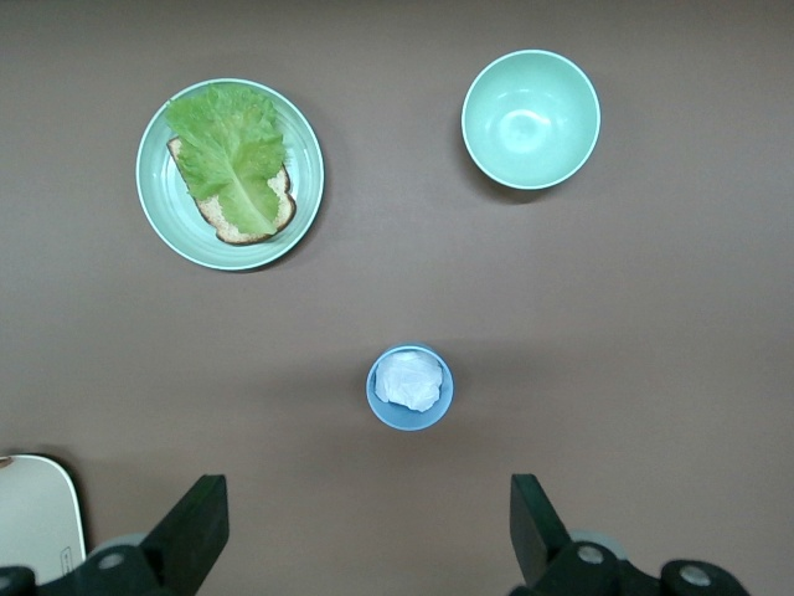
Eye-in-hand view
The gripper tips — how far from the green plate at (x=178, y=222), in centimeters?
45.0 centimeters
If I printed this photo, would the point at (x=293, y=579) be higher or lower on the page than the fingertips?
lower
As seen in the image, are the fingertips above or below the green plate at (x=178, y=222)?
below
